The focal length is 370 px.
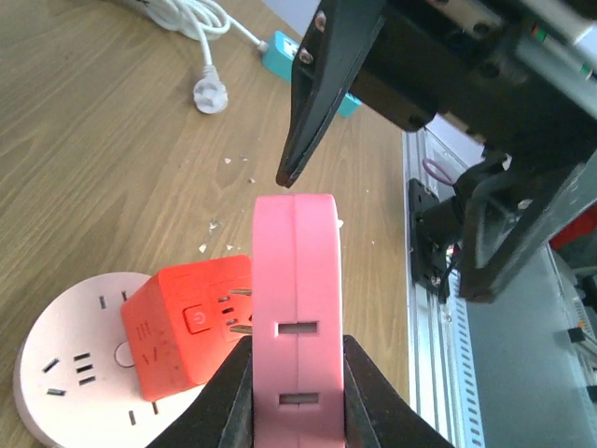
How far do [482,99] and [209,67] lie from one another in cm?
30.5

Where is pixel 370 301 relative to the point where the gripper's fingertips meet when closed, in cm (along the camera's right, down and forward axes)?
(8.2, 4.7, 31.4)

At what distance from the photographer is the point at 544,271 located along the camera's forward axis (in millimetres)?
838

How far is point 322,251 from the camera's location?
0.068 meters

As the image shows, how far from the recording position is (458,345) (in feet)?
1.560

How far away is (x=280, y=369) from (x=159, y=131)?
12.39 inches

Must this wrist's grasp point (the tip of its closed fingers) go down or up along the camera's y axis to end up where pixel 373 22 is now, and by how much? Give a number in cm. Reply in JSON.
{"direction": "up", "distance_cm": 10.2}

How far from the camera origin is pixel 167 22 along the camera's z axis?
0.390 metres

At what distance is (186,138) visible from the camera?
34.7 cm

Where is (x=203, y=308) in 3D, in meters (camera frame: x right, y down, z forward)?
(-0.047, 0.040, 0.184)

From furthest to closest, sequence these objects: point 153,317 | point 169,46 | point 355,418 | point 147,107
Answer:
point 169,46, point 147,107, point 153,317, point 355,418

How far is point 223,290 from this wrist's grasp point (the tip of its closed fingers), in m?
0.110

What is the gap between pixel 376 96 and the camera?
6.84 inches

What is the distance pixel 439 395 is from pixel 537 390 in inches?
10.37

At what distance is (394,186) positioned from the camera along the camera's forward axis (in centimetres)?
56.5

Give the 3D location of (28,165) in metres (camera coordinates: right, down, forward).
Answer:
(-0.184, -0.043, 0.248)

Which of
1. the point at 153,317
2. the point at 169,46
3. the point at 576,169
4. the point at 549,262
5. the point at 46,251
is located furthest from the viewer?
the point at 549,262

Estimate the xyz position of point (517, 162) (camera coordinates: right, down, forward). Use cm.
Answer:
(10.2, -3.0, 16.9)

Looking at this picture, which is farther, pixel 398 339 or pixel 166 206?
pixel 398 339

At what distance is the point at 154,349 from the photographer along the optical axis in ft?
0.610

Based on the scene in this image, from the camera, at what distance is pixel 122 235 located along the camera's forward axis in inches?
10.54

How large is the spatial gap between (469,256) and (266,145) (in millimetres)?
301

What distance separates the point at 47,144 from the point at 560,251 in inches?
73.67

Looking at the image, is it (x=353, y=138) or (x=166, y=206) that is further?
(x=353, y=138)

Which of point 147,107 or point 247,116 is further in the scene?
point 247,116

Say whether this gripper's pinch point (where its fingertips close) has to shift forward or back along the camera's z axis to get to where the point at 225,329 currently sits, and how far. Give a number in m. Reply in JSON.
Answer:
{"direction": "forward", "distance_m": 0.092}
